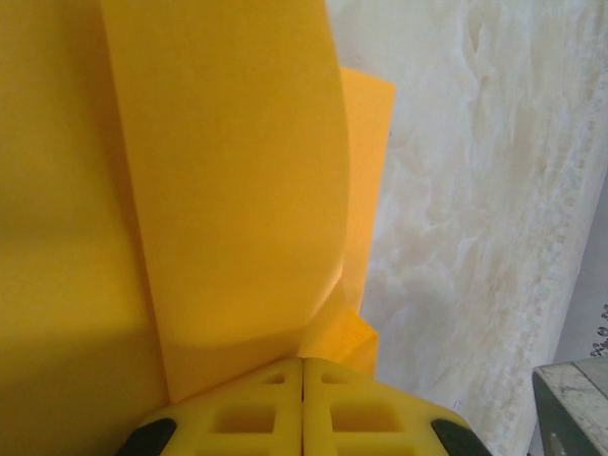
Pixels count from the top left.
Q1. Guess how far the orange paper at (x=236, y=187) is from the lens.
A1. Approx. 6.6cm

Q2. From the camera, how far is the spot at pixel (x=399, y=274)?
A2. Approx. 12.9cm

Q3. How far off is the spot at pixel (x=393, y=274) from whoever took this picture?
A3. Approx. 12.6cm

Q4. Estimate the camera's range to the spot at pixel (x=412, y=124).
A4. Approx. 11.4cm

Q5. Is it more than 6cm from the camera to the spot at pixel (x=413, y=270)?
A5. Yes

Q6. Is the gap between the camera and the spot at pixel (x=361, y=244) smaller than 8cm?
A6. No

